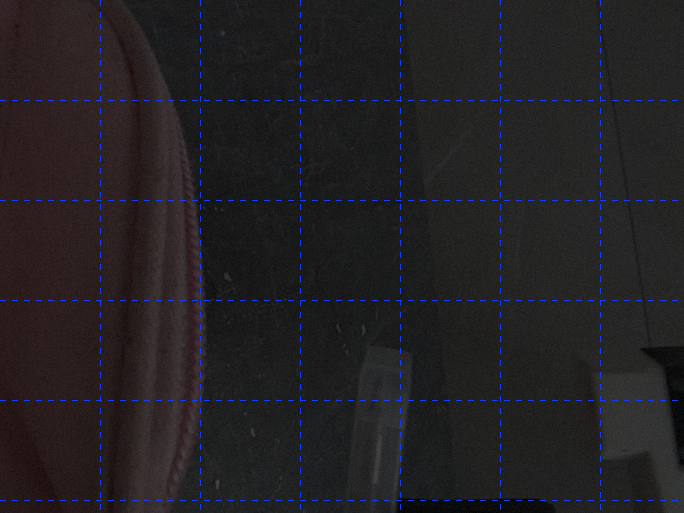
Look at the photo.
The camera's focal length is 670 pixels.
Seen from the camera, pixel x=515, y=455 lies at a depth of 86.2 cm.
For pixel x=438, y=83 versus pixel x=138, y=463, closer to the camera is pixel x=138, y=463.
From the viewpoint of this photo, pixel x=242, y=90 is 51.8 cm away.
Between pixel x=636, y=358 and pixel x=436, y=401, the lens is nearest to pixel x=636, y=358.
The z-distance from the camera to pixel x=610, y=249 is 82.1 cm.
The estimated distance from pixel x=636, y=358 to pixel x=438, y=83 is 66.9 cm.
